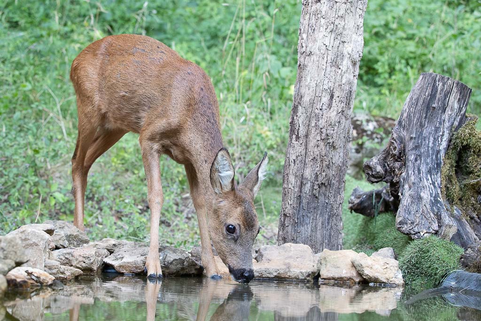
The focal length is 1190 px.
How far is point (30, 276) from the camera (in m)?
8.75
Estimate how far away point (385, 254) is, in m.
11.89
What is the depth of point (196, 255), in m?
12.13
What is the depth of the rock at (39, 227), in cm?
1060.9
